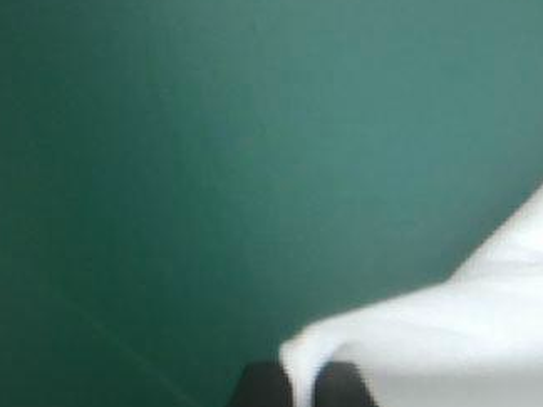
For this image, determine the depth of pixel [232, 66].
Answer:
276 millimeters
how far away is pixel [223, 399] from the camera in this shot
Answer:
249 millimeters
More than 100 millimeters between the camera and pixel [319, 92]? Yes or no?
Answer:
yes
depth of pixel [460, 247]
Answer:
253 millimeters
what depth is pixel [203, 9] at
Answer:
283 millimeters
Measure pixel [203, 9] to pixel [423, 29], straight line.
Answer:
74 millimeters
